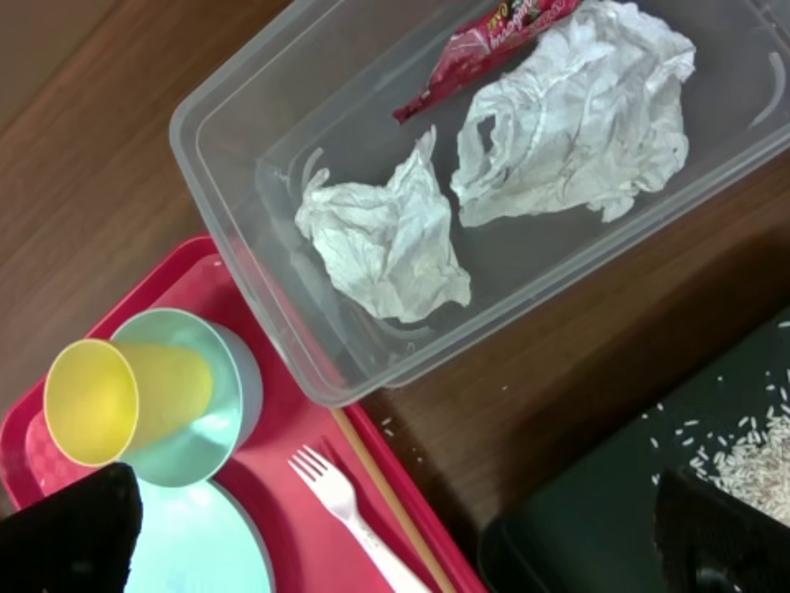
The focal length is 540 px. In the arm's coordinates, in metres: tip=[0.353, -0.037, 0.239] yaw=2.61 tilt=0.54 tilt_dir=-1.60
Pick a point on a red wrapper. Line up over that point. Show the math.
Red wrapper: at (486, 42)
Going straight down, the gripper lands at: (506, 366)
Offset right in the picture: about -0.010 m
Offset up in the picture: about 0.195 m
Picture right, in the arm's axes = (cos(yaw), sin(yaw)) = (cos(2.61), sin(2.61)) = (-0.862, 0.507)
Picture up, in the arm's axes = (-sin(yaw), cos(yaw)) = (-0.507, -0.862)
Move = offset right * picture right + offset up * picture up = -0.010 * (-0.862, 0.507) + 0.195 * (-0.507, -0.862) = (-0.090, -0.173) m
New position = tip + move = (0.353, -0.037) + (-0.090, -0.173) = (0.263, -0.210) m
Distance to move = sqrt((-0.090)^2 + (-0.173)^2) = 0.195 m
Lined up before moving (within 0.02 m)? 0.195 >= 0.02, so no
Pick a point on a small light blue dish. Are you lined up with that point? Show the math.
Small light blue dish: at (181, 460)
Going straight down, the gripper lands at: (506, 366)
Offset right in the picture: about -0.223 m
Offset up in the picture: about -0.073 m
Picture right, in the arm's axes = (cos(yaw), sin(yaw)) = (cos(2.61), sin(2.61)) = (-0.862, 0.507)
Picture up, in the arm's axes = (-sin(yaw), cos(yaw)) = (-0.507, -0.862)
Move = offset right * picture right + offset up * picture up = -0.223 * (-0.862, 0.507) + (-0.073) * (-0.507, -0.862) = (0.229, -0.050) m
New position = tip + move = (0.353, -0.037) + (0.229, -0.050) = (0.582, -0.087) m
Distance to move = sqrt(0.229^2 + (-0.050)^2) = 0.234 m
Lined up (within 0.02 m)? 0.234 >= 0.02, so no
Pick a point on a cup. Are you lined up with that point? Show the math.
Cup: at (101, 410)
Going straight down, the gripper lands at: (506, 366)
Offset right in the picture: about -0.256 m
Offset up in the picture: about -0.034 m
Picture right, in the arm's axes = (cos(yaw), sin(yaw)) = (cos(2.61), sin(2.61)) = (-0.862, 0.507)
Picture up, in the arm's axes = (-sin(yaw), cos(yaw)) = (-0.507, -0.862)
Move = offset right * picture right + offset up * picture up = -0.256 * (-0.862, 0.507) + (-0.034) * (-0.507, -0.862) = (0.238, -0.100) m
New position = tip + move = (0.353, -0.037) + (0.238, -0.100) = (0.591, -0.137) m
Distance to move = sqrt(0.238^2 + (-0.100)^2) = 0.258 m
Lined up (within 0.02 m)? 0.258 >= 0.02, so no
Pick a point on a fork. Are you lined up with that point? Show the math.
Fork: at (325, 478)
Going straight down, the gripper lands at: (506, 366)
Offset right in the picture: about -0.119 m
Offset up in the picture: about -0.079 m
Picture right, in the arm's axes = (cos(yaw), sin(yaw)) = (cos(2.61), sin(2.61)) = (-0.862, 0.507)
Picture up, in the arm's axes = (-sin(yaw), cos(yaw)) = (-0.507, -0.862)
Move = offset right * picture right + offset up * picture up = -0.119 * (-0.862, 0.507) + (-0.079) * (-0.507, -0.862) = (0.143, 0.008) m
New position = tip + move = (0.353, -0.037) + (0.143, 0.008) = (0.496, -0.029) m
Distance to move = sqrt(0.143^2 + 0.008^2) = 0.143 m
Lined up (within 0.02 m)? 0.143 >= 0.02, so no
